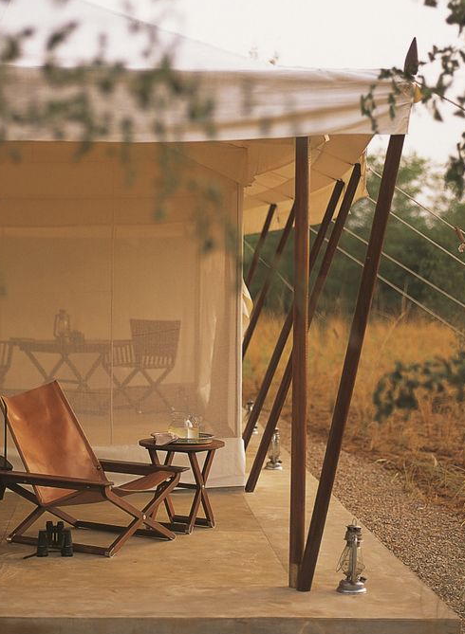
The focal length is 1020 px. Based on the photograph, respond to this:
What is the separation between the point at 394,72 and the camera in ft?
8.69

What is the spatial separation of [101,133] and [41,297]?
4.69 metres

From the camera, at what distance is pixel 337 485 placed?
25.3 feet

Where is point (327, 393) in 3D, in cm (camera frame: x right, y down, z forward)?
(104, 83, 1123)

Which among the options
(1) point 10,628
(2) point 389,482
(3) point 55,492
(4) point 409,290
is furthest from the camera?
(4) point 409,290

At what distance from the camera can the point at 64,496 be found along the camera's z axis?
4.89 metres

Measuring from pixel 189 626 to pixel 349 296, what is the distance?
1613cm

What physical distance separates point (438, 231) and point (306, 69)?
17.6 metres

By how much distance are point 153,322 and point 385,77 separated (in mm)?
4056

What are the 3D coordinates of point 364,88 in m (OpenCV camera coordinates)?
(0.52, -0.90, 4.00)

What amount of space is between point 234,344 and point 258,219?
14.9ft

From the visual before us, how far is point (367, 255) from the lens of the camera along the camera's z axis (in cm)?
407

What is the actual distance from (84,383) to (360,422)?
4276 mm

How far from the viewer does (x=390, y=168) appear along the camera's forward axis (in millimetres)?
3997

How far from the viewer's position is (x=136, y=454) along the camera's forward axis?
6.52 m

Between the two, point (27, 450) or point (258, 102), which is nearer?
point (258, 102)

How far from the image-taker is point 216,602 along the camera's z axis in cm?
416

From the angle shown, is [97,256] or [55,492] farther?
[97,256]

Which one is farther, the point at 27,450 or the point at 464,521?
the point at 464,521

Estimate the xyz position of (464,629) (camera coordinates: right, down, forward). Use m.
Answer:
(1.00, 1.35, 4.53)

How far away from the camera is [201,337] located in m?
6.59

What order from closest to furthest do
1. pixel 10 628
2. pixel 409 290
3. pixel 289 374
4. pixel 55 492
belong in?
pixel 10 628, pixel 55 492, pixel 289 374, pixel 409 290

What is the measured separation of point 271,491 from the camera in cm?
664
